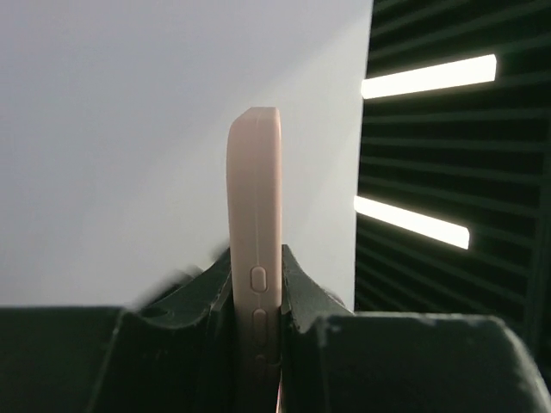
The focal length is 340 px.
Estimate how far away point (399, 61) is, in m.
2.304
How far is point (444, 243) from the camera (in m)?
2.226
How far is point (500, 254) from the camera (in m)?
1.912
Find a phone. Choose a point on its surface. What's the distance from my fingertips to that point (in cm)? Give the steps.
Where the fingertips would meet: at (262, 249), depth ≈ 14.9 cm
Phone: at (253, 157), depth ≈ 7.9 cm
Forward = object depth - fingertip depth = 7.9 - 14.9 = -7.0 cm
Right of the fingertips ≈ 0.0 cm
Down from the fingertips ≈ -3.0 cm
Total distance = √(forward² + right² + down²) = √((-7.0)² + 0.0² + (-3.0)²) = 7.6 cm
